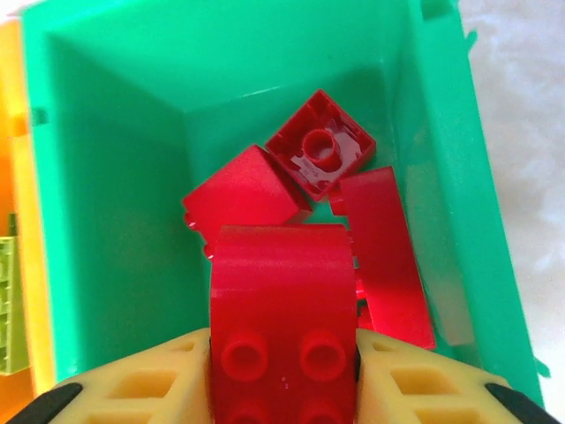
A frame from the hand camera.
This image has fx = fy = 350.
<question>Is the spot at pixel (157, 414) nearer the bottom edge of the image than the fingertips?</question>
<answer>yes</answer>
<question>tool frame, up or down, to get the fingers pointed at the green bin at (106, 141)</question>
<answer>up</answer>
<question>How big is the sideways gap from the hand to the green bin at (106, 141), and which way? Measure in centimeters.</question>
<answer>left: 6.1 centimeters</answer>
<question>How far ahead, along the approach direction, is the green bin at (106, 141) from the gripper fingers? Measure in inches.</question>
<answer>around 1.9 inches</answer>
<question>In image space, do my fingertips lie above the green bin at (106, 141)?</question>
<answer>no</answer>
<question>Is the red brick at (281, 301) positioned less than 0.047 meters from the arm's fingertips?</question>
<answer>yes</answer>
